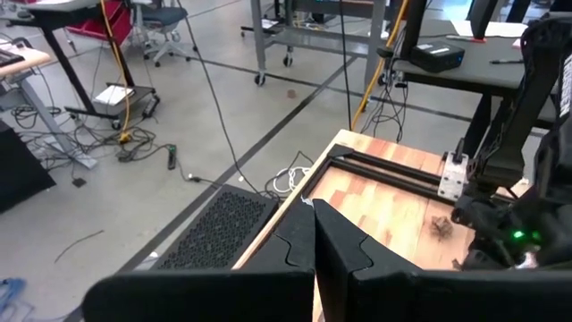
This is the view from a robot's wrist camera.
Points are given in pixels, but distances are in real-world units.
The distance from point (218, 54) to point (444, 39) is 11 feet.
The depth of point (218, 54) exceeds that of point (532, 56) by 12 feet.
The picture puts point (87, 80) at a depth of 11 feet.
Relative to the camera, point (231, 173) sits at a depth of 7 feet.
